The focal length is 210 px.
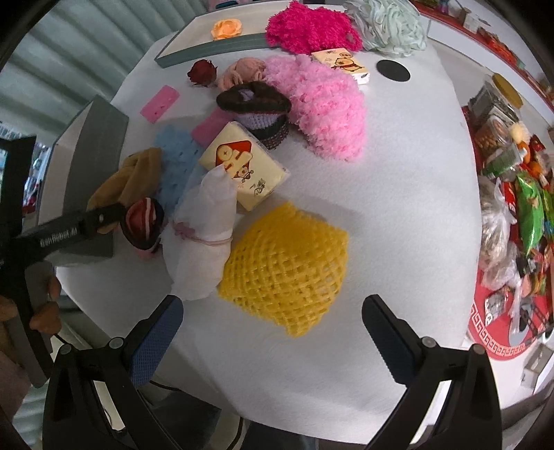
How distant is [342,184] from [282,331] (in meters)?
0.14

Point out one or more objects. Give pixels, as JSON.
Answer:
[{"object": "yellow foam net", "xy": [287, 267]}]

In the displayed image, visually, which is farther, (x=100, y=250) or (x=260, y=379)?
(x=100, y=250)

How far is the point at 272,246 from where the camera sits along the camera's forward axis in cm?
16.4

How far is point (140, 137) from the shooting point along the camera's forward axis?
266 millimetres

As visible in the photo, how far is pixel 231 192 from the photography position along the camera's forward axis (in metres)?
0.16

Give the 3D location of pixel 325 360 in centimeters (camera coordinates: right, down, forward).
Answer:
(4.9, 11.1, 16.4)

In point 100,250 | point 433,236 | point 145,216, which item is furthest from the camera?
point 100,250

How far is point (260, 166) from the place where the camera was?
0.17 m

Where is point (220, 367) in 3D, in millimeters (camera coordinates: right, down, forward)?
(-53, 135, 185)

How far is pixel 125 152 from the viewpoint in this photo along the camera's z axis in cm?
27.1

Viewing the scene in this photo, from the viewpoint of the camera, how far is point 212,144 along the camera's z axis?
16.7 cm

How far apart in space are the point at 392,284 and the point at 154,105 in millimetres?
386

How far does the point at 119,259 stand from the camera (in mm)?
237

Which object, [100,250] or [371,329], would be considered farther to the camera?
[100,250]

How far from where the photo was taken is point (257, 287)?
0.16 m

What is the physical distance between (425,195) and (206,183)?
0.20m

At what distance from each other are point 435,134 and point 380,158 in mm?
88
